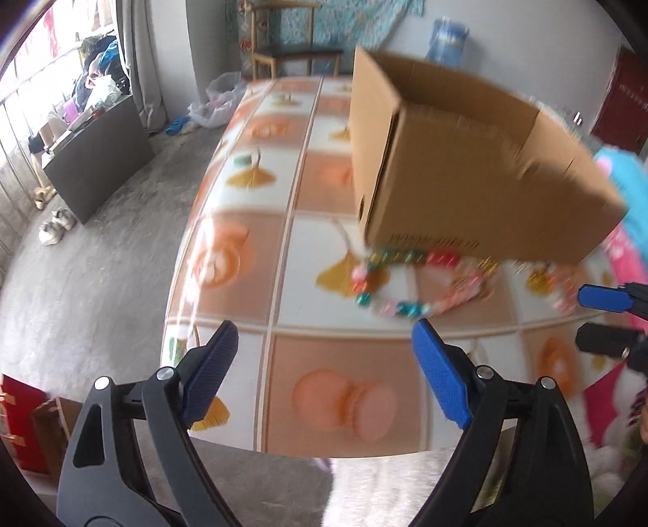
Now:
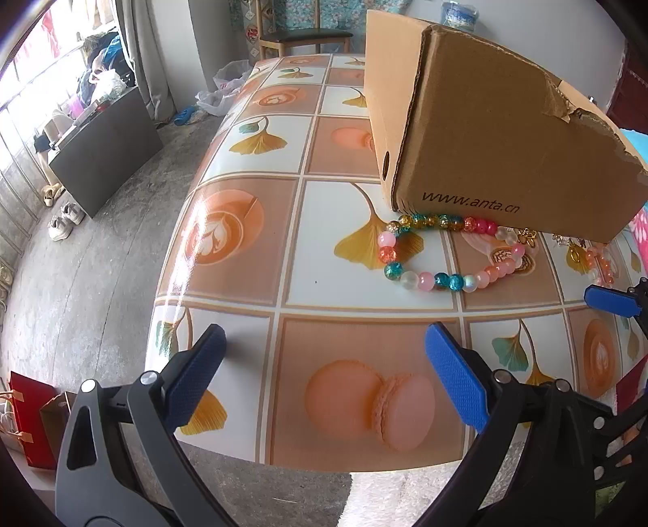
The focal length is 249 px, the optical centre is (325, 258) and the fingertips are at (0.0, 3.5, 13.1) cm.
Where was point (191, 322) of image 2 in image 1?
[198, 338]
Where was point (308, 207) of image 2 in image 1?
[294, 241]
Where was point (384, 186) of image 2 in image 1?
[360, 225]
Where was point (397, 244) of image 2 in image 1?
[368, 276]
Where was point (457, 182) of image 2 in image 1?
[420, 226]
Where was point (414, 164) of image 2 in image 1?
[382, 214]
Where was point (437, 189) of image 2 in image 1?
[403, 231]
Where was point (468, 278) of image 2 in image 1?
[427, 306]
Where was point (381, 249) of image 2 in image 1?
[354, 281]
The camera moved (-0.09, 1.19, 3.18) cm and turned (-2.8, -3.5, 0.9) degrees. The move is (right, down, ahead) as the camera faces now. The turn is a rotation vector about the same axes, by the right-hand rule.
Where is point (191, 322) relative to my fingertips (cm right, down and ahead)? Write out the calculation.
Match in image 1: (198, 338)
Lens distortion: noticeable, but triangulation still works here
Corrected for the turn = (198, 338) rotated by (2.8, 3.5, -0.9) degrees = (219, 325)
Disparity in x = 219 - 191 = 28 px
Pixels from centre = 219 - 325 = -106 px
Depth = (focal length · move right - pixels from centre · move ahead) / disparity = (249 · (-0.09) - (-106) · 3.18) / 28 = (-22.41 - (-337.08)) / 28 = 314.67 / 28 = 11.2 cm
Right of the camera ≈ -6.9 cm
Down from the camera ≈ 3.3 cm
From the fingertips = (right, down, depth) - fingertips = (-6.9, 3.3, 11.2) - (0.0, 3.5, 13.1) = (-6.9, -0.2, -1.9) cm
Would the fingertips close on that exact spot? no
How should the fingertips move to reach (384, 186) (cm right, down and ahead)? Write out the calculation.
Match in image 1: (360, 225)
Lens distortion: too large to triangulate
Depth by eye ≈ 15.5 cm
Right of the camera ≈ 3.9 cm
Down from the camera ≈ -4.7 cm
From the fingertips = (right, down, depth) - fingertips = (3.9, -4.7, 15.5) - (0.0, 3.5, 13.1) = (3.9, -8.2, 2.4) cm
Would the fingertips close on that exact spot? no
